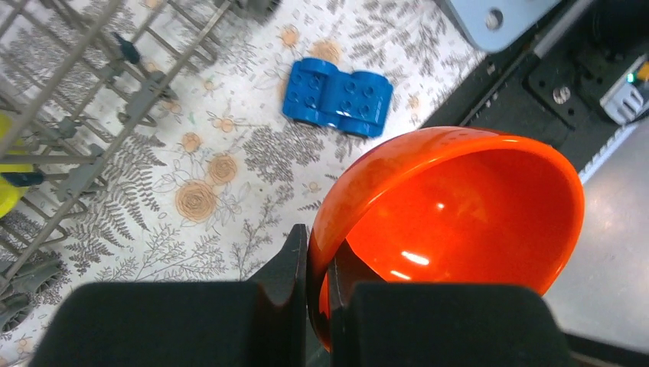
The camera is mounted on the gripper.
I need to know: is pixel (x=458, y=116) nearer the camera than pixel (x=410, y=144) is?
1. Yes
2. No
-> 2.
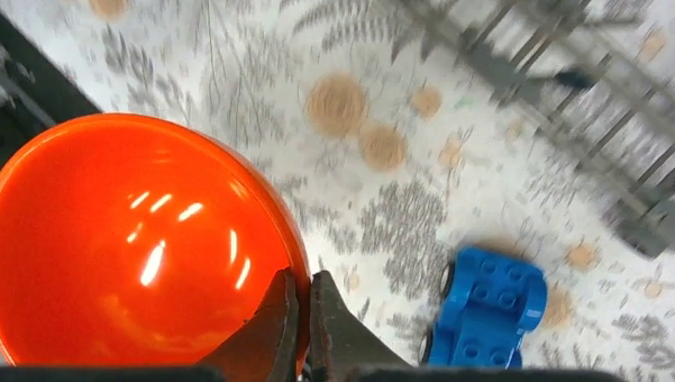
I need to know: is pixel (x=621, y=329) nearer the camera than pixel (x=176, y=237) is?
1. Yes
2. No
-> 2.
